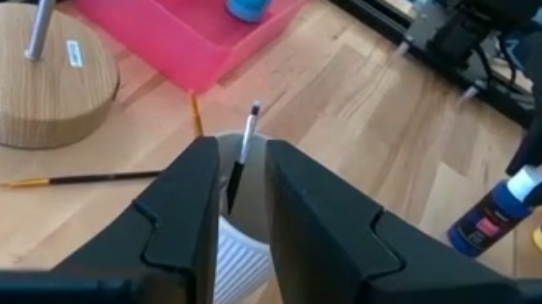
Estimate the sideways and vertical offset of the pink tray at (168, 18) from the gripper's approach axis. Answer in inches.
Move 1.3 inches to the left and 2.4 inches down.
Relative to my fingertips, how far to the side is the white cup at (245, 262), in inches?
0.7 inches to the right.
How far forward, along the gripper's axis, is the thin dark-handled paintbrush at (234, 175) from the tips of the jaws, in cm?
19.3 centimetres along the approach axis.
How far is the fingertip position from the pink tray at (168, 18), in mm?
My estimate: 387 millimetres.
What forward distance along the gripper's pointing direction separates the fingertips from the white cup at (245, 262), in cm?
13.3 centimetres along the approach axis.
